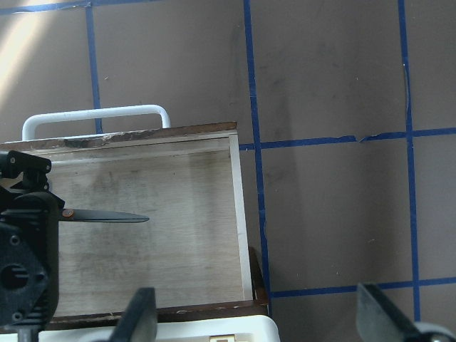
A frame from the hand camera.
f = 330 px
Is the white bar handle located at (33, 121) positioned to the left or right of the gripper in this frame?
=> Left.
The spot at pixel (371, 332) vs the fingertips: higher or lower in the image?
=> Lower.
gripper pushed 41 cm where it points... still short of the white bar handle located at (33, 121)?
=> No.
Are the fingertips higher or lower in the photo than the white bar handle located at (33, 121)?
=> Lower.
